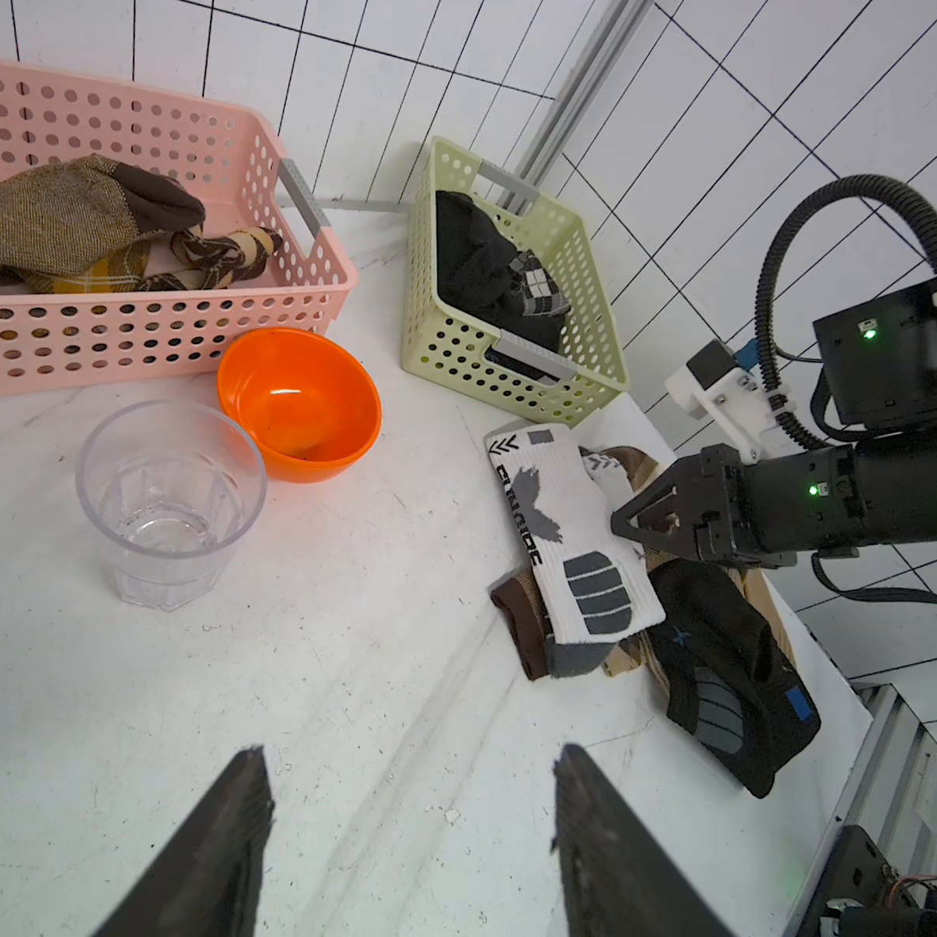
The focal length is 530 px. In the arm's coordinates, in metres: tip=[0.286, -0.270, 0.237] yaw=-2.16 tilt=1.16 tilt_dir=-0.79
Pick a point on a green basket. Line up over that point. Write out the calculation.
Green basket: at (509, 366)
Going straight down, the gripper lands at: (203, 846)
Offset right in the image ≈ 0.188 m
Offset up in the image ≈ 0.338 m
Image right, in the arm's axes = (cos(yaw), sin(yaw)) = (cos(-2.16), sin(-2.16)) = (-0.556, -0.831)
Image up, in the arm's axes = (-sin(yaw), cos(yaw)) = (0.831, -0.556)
Move = offset right × image right + offset up × image up = 0.188 × (-0.556, -0.831) + 0.338 × (0.831, -0.556) = (0.176, -0.344) m
Target = tip + move = (0.286, -0.270) + (0.176, -0.344) = (0.462, -0.614) m
Distance to move = √(0.176² + (-0.344)²) = 0.386 m
Lined up already (within 0.02 m)? 0.386 ≥ 0.02, so no
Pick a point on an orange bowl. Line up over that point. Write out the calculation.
Orange bowl: at (299, 404)
Going straight down, the gripper lands at: (203, 846)
Offset right in the image ≈ 0.013 m
Offset up in the image ≈ 0.256 m
Image right, in the arm's axes = (cos(yaw), sin(yaw)) = (cos(-2.16), sin(-2.16)) = (-0.556, -0.831)
Image up, in the arm's axes = (-sin(yaw), cos(yaw)) = (0.831, -0.556)
Move = offset right × image right + offset up × image up = 0.013 × (-0.556, -0.831) + 0.256 × (0.831, -0.556) = (0.206, -0.153) m
Target = tip + move = (0.286, -0.270) + (0.206, -0.153) = (0.492, -0.423) m
Distance to move = √(0.206² + (-0.153)²) = 0.257 m
Lined up already (within 0.02 m)? 0.257 ≥ 0.02, so no
